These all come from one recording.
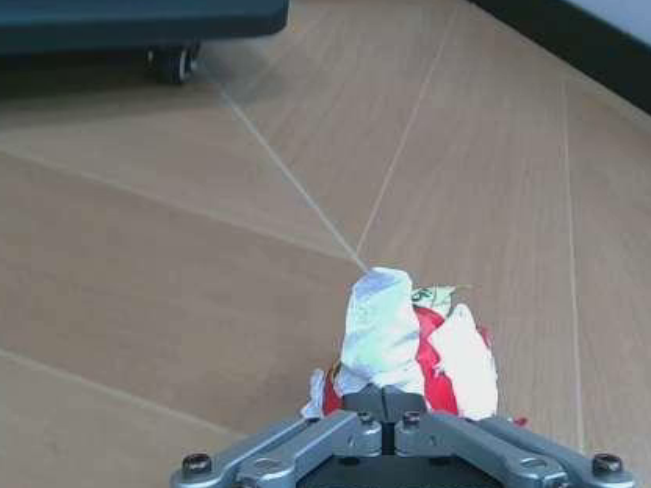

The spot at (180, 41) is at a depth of 17.2 inches.
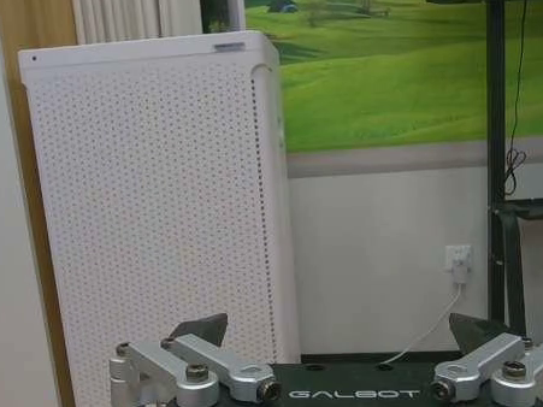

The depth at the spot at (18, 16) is 48.2 inches.
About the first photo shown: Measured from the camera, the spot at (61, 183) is 15.4 inches away.
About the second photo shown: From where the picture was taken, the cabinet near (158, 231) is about 44.3 inches away.
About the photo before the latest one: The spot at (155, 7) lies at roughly 16.5 inches from the camera.
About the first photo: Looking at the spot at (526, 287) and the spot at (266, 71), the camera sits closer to the spot at (526, 287).
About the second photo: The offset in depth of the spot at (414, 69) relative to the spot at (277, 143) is 10.7 inches.
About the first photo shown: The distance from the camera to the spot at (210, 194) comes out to 16.1 inches.
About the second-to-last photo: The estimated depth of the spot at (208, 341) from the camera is 12.4 inches.
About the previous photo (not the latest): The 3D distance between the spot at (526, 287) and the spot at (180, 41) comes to 11.4 inches.
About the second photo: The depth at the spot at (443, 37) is 56.4 inches.
